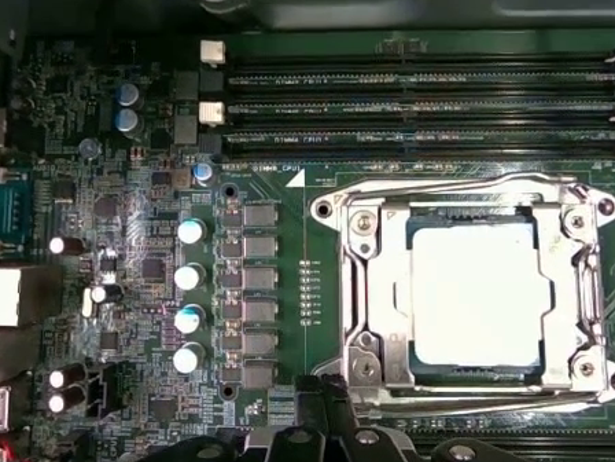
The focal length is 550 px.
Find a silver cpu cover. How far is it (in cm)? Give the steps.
Pixel: (472, 289)
Edges: (342, 299), (602, 290)
Apparent size = √((602 - 342)² + (299 - 290)²) = 260 px
True size ≈ 8.3 cm
Distance = focal length · true size / apparent size = 550 · 8.3 / 260 = 17.6 cm
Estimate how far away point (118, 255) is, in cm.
18.6
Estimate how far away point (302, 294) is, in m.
0.181
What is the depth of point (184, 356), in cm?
17.3
